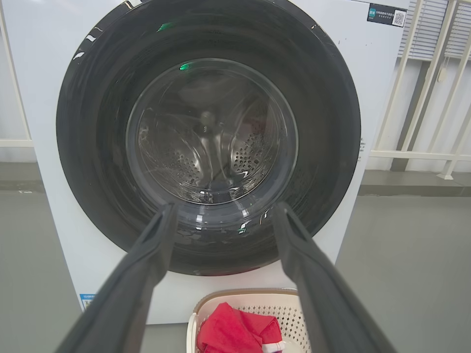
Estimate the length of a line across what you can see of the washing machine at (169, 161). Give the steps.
Actual span ≈ 58.8 cm
Endpoints: (38, 161), (365, 161)
Apparent span = 365 - 38 = 327 px
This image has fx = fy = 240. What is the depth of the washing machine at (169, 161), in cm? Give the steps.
Depth = focal length * actual span / apparent span = 240 * 58.8 / 327 = 43.2 cm
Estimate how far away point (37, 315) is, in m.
0.579
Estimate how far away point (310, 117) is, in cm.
38.4
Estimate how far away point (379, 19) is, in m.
0.359
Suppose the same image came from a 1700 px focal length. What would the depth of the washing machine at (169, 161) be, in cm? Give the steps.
Depth = focal length * actual span / apparent span = 1700 * 58.8 / 327 = 305.7 cm
